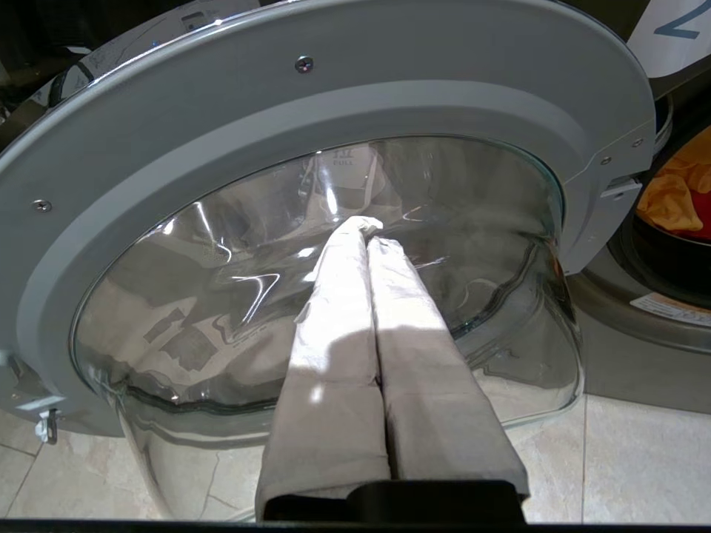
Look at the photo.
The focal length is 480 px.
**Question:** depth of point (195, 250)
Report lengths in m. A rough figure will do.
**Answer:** It's 0.25 m away.

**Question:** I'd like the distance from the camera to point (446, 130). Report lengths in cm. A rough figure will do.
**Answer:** Close to 26 cm.

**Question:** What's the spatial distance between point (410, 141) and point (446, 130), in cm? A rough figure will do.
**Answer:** They're about 2 cm apart.

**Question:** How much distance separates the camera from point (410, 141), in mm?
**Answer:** Around 252 mm.

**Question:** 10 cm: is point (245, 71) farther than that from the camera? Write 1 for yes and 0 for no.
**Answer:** 1

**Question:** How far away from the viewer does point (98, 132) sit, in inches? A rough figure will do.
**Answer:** About 8 in from the camera.

